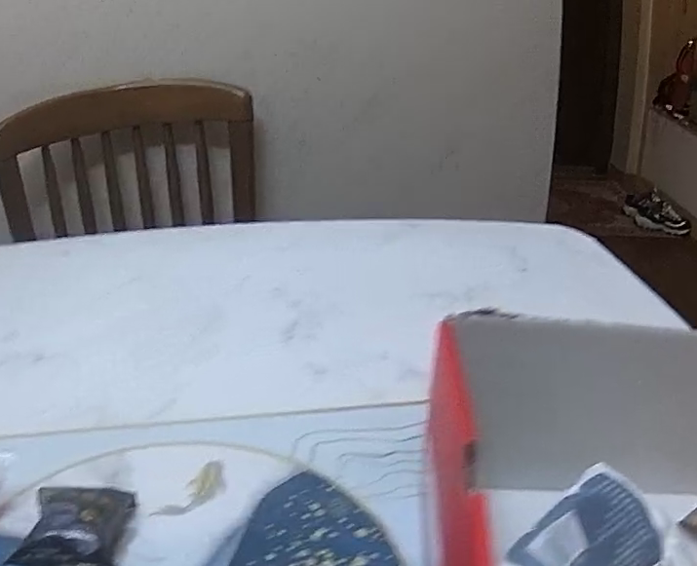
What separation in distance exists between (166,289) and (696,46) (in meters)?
2.705

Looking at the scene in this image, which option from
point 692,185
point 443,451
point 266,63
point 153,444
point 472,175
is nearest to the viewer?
point 443,451

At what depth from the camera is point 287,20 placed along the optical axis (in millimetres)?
1227

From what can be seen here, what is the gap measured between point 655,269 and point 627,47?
111.2cm

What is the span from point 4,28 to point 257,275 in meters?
0.840

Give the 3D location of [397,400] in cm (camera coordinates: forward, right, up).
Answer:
(47.4, 3.3, -7.6)

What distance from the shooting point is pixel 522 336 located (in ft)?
1.168

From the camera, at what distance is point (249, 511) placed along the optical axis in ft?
1.237

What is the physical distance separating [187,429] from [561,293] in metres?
0.352

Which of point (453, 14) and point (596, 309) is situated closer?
point (596, 309)

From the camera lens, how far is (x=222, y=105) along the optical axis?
1205mm

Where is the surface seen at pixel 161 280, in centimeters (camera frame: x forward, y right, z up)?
(61.0, -15.9, 0.4)

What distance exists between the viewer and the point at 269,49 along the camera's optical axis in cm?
124.5

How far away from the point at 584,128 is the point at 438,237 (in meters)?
2.740

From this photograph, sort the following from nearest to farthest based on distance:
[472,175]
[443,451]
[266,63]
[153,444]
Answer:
[443,451] → [153,444] → [266,63] → [472,175]

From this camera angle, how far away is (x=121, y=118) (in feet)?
3.923

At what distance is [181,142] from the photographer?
127.1cm

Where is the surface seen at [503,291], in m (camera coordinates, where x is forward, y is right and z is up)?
(0.615, 0.133, -0.004)

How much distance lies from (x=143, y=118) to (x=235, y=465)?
0.934 meters

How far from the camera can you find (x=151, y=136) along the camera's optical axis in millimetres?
1250

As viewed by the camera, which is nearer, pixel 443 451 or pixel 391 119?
pixel 443 451

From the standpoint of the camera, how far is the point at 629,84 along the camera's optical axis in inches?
118.33

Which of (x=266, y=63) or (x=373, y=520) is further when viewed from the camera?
(x=266, y=63)
